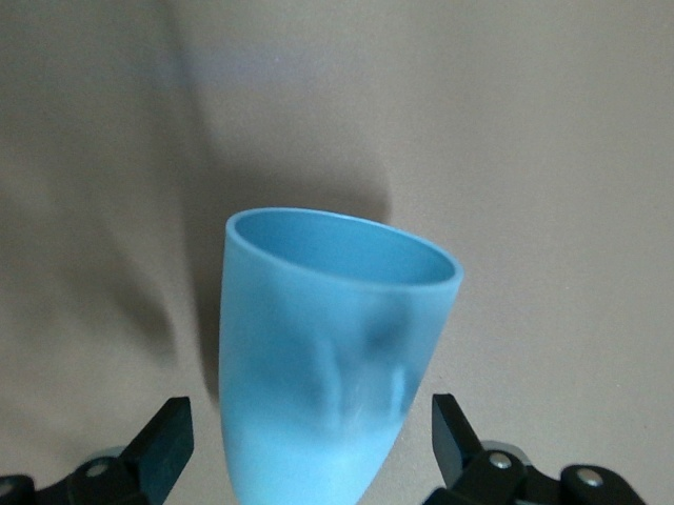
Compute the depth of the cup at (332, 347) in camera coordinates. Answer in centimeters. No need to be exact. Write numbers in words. Eleven centimetres.
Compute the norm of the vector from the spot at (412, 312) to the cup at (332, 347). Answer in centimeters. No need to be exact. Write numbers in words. Three centimetres.
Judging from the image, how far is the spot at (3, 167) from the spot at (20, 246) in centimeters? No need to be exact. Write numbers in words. Three centimetres.
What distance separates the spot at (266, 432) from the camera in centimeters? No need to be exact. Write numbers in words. Twelve centimetres.
